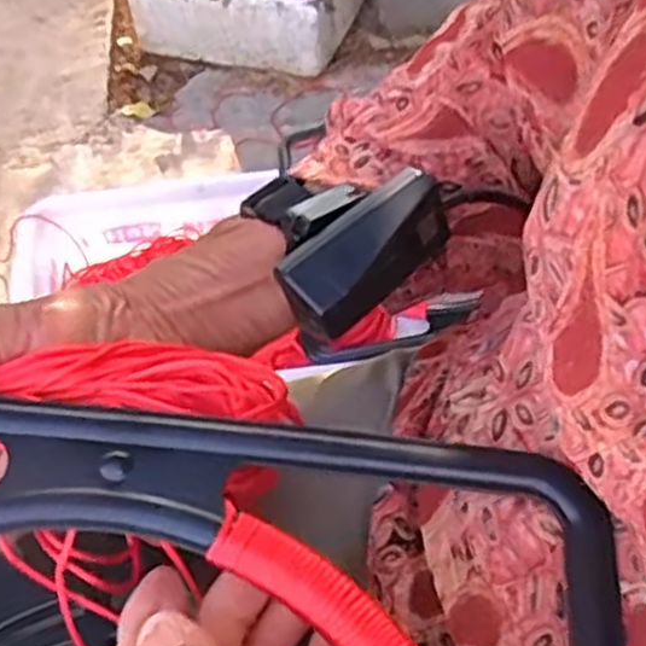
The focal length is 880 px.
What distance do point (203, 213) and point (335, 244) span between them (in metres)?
0.745

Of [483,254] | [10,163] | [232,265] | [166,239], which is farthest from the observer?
[10,163]

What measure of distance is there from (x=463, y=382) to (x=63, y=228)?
2.521 feet

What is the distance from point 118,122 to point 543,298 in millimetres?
1107

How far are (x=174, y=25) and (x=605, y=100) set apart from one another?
1194 mm

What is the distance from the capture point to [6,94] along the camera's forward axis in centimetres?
134.0

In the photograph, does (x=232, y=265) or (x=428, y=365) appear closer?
(x=232, y=265)

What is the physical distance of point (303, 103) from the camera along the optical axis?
1.300 metres

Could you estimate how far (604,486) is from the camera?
0.275 metres

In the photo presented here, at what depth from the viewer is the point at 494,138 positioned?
1.278ft

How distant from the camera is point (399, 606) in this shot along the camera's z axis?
0.348 meters

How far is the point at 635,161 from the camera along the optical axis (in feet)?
0.824

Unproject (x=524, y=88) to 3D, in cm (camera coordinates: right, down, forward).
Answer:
(8.0, -9.2, 36.4)

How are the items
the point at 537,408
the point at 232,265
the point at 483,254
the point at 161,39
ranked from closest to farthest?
the point at 537,408 < the point at 232,265 < the point at 483,254 < the point at 161,39

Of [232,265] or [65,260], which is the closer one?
[232,265]

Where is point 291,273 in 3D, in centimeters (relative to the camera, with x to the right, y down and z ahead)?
(-1.2, -1.9, 33.5)

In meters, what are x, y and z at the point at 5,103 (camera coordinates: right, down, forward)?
(-0.482, -0.332, 1.327)

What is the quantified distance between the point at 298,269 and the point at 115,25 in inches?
49.81

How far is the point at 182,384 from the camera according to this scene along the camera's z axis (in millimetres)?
318

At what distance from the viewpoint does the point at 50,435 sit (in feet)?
0.960

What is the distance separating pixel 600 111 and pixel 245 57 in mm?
1166

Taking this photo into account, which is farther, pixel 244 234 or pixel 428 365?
pixel 428 365

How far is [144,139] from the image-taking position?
125.8 centimetres
